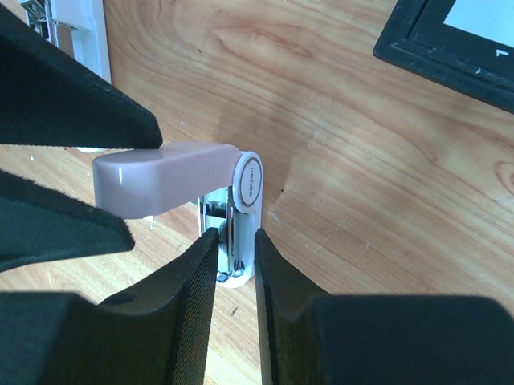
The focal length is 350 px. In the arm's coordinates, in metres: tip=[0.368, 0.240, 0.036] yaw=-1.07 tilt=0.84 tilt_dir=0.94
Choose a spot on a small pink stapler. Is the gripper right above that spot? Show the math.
Small pink stapler: pixel (147, 180)
Spot straight below the gripper: (236, 235)
Gap right in the image ~ 0.002 m
Gap up in the image ~ 0.029 m
Image right, in the arm's axes = (cos(yaw), sin(yaw)) = (cos(-1.07), sin(-1.07)) = (0.480, -0.877)
Image up, in the arm's axes = (-sin(yaw), cos(yaw)) = (0.877, 0.480)
Move = gap right * image right + gap up * image up = 0.002 * (0.480, -0.877) + 0.029 * (0.877, 0.480) = (0.026, 0.012) m
New position = tip + move = (0.368, 0.240) + (0.026, 0.012) = (0.394, 0.252) m
Distance to move = sqrt(0.026**2 + 0.012**2) = 0.029 m
Lined up (within 0.02 m)? 0.029 >= 0.02, so no
